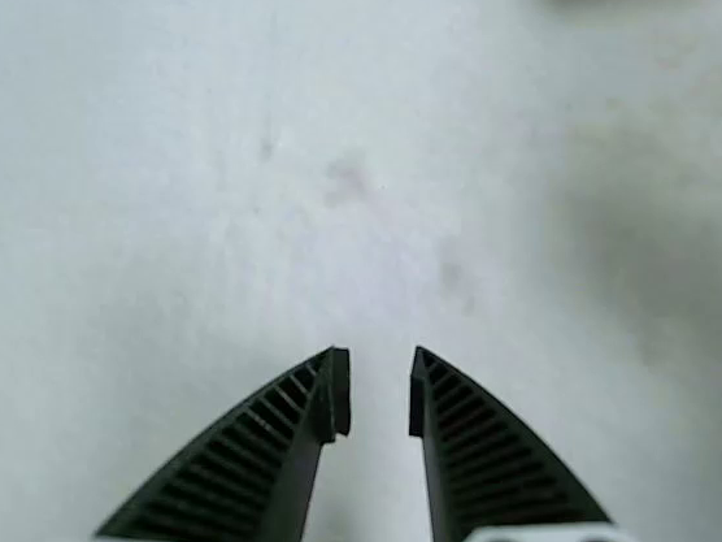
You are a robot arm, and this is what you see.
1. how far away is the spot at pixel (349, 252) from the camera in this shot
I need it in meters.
The depth is 0.191 m.
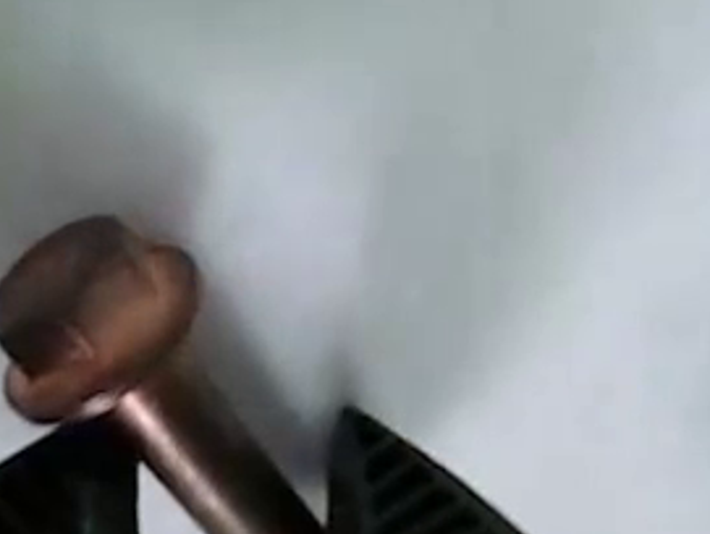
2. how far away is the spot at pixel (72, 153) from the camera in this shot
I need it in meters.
The depth is 0.118 m.
